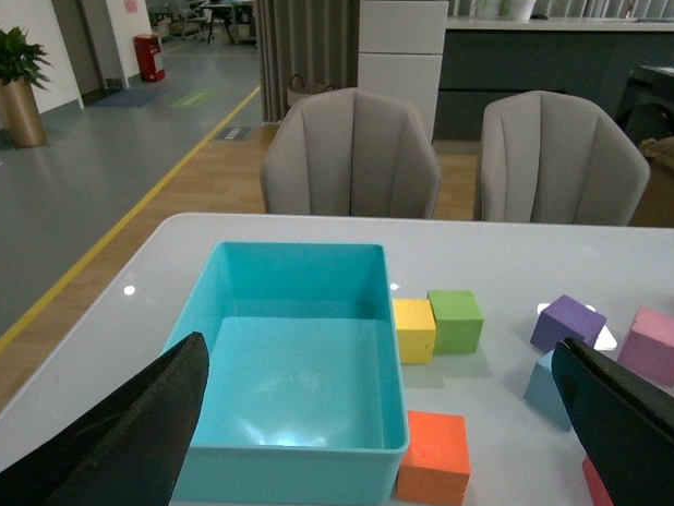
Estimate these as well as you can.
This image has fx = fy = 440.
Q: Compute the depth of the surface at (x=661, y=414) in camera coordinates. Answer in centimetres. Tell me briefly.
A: Roughly 7.2 centimetres from the viewpoint.
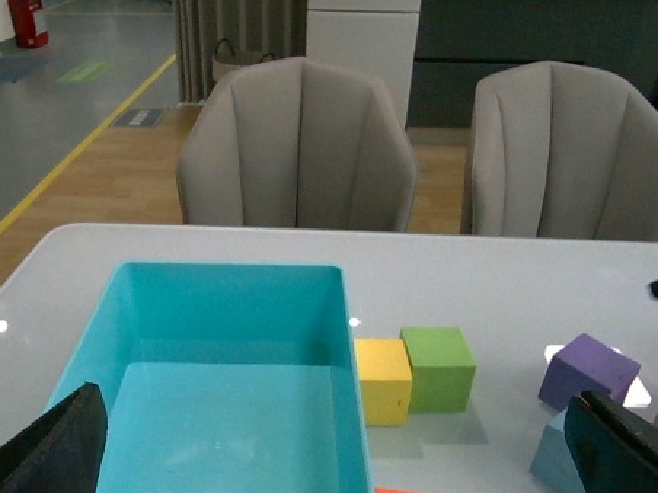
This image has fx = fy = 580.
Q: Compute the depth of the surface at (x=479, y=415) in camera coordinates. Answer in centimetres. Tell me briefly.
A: Roughly 58.1 centimetres from the viewpoint.
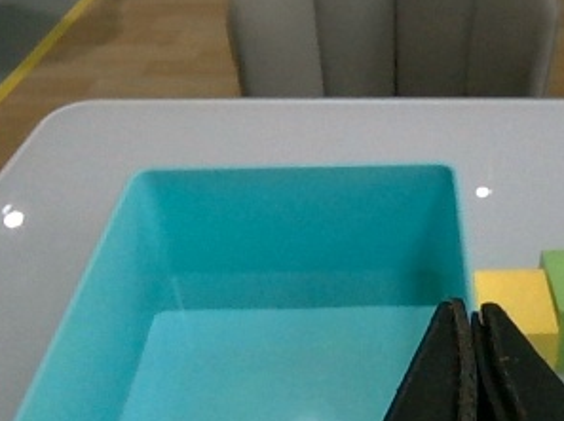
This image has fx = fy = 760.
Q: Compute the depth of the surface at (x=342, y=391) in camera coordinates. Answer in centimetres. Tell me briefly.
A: Roughly 52.6 centimetres from the viewpoint.
